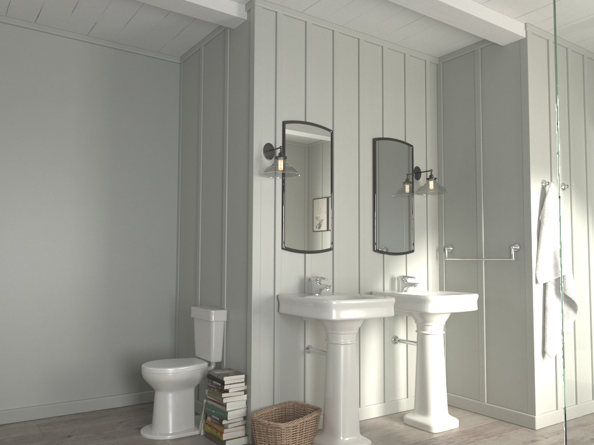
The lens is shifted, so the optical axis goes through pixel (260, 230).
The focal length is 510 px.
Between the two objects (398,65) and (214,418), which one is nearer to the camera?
(214,418)

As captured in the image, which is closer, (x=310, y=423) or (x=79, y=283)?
(x=310, y=423)

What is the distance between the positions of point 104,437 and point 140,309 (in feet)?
3.38

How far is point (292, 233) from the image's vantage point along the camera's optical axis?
332 centimetres

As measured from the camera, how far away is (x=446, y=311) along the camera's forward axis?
3287 mm

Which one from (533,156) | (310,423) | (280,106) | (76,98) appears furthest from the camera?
(76,98)

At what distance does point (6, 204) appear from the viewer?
350 centimetres

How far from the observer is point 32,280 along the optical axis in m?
3.57

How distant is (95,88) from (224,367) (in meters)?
2.27

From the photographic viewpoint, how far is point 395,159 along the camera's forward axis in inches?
152

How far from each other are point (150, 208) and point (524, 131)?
2799mm

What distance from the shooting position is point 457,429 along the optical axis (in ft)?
11.2

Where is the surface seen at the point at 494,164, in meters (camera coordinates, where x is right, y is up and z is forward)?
(1.71, 0.48, 3.75)

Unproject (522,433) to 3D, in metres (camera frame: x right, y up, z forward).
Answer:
(1.71, -1.33, 3.35)

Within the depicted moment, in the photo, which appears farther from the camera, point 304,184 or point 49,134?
point 49,134

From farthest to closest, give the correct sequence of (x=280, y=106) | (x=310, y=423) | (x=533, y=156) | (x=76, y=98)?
(x=76, y=98) > (x=533, y=156) > (x=280, y=106) > (x=310, y=423)

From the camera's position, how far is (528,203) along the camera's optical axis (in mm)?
3518

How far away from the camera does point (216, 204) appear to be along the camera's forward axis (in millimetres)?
3613

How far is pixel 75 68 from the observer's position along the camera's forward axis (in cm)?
379

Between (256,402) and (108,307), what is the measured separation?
141cm

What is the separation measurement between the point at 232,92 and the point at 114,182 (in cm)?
117

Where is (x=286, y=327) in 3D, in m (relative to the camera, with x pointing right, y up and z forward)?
(0.16, -0.62, 3.29)

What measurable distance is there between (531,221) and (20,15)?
3770 mm
